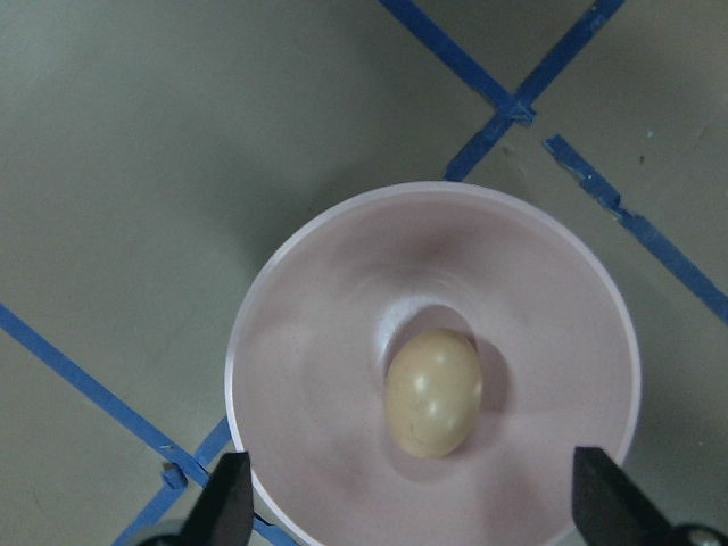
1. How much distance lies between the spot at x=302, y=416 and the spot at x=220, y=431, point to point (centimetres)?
5.7 cm.
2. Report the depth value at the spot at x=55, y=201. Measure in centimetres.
24.8 cm.
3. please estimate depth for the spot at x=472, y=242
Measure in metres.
0.217 m.
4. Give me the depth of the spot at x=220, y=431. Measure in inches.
10.4 in.
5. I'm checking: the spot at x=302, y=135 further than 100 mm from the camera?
Yep.
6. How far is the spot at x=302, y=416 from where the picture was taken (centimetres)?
23.2 cm.
